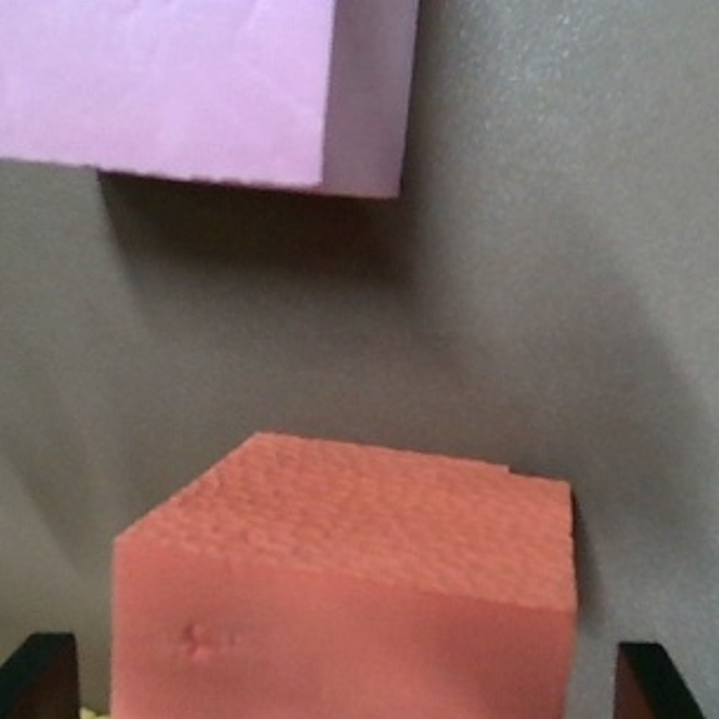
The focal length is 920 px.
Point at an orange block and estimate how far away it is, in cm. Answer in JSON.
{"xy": [347, 616], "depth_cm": 11.3}
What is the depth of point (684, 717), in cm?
12.5
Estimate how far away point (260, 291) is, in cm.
17.2
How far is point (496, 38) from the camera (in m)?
0.159
